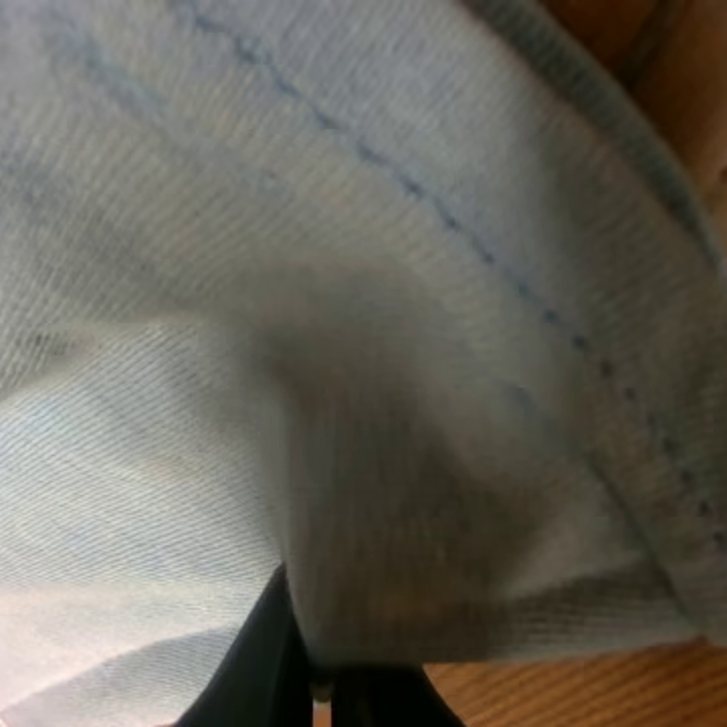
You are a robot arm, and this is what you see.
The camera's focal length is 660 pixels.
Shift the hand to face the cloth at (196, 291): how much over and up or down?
left by 0.014 m and up by 0.047 m
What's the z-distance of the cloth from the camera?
0.074 m
